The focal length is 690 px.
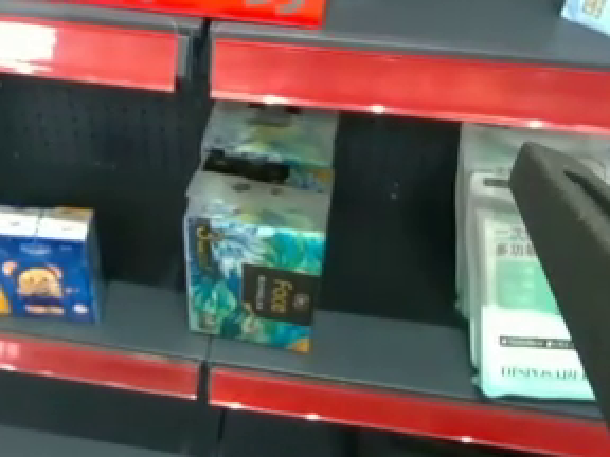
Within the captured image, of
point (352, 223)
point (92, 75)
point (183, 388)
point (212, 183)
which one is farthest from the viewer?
point (352, 223)

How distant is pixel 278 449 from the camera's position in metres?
1.048

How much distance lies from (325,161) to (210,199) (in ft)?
0.417

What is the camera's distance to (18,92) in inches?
33.06

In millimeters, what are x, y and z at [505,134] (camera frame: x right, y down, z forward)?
(218, -105, 805)

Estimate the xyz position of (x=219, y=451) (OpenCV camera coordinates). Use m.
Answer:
(-0.126, 0.326, 1.032)

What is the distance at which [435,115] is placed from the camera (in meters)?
0.473

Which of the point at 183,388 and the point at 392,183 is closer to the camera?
the point at 183,388

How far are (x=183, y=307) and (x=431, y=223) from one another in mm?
344

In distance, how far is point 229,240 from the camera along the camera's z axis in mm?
644

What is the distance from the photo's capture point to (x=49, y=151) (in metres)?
0.903

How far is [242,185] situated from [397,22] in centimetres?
22.6

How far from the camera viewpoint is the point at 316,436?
1.069 meters

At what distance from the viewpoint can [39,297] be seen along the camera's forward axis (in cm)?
70.7

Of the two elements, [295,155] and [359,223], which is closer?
[295,155]

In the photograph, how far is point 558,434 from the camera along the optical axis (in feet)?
2.456

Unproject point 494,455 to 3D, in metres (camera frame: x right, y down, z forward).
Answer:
(0.272, 0.331, 1.092)

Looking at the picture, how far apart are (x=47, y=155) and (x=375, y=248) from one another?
1.479 ft

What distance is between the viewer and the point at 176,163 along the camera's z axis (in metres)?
0.906

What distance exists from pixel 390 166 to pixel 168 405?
0.496 meters

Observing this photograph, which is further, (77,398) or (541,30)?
(77,398)

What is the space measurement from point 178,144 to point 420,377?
40.2 centimetres

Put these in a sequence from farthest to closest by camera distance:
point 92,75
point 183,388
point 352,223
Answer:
point 352,223 → point 183,388 → point 92,75
